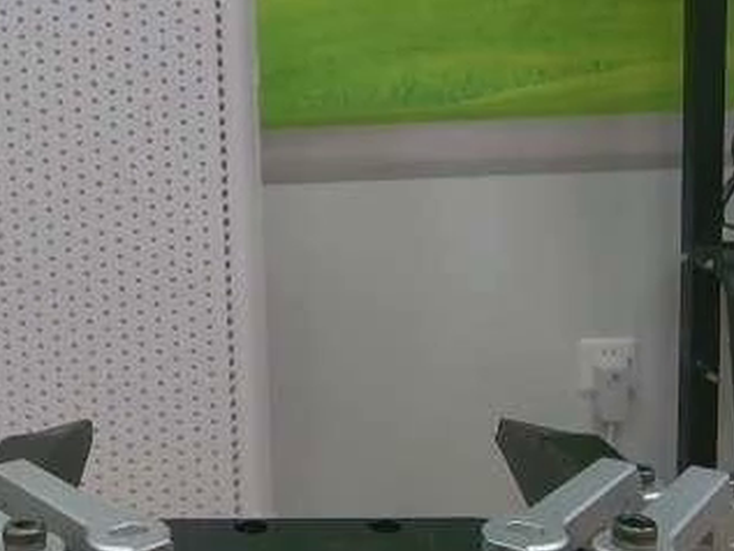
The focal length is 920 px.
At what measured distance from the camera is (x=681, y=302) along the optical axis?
1.347 metres

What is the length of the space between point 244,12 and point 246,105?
9.0cm

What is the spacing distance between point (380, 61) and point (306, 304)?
38.9cm

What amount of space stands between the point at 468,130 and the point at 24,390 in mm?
783

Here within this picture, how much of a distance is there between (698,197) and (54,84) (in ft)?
2.861

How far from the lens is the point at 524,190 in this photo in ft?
4.641

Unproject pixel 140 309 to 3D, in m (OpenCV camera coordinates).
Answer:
(-0.223, 0.033, 0.879)

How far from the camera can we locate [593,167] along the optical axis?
1.414 meters

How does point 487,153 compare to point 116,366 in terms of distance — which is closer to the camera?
point 116,366

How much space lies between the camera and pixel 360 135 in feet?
4.548

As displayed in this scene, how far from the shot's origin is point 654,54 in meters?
1.388

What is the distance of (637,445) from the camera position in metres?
1.492

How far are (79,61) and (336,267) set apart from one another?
65.7 centimetres

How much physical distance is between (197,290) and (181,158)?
0.129 metres

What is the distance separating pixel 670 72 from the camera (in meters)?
1.394

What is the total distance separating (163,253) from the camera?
2.859 feet

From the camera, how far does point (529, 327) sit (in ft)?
4.766

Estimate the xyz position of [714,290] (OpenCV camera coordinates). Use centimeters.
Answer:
(46.6, 1.9, 130.8)

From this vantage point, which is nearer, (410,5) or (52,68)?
(52,68)

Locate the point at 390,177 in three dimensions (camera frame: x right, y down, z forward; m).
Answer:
(0.032, -0.150, 1.400)
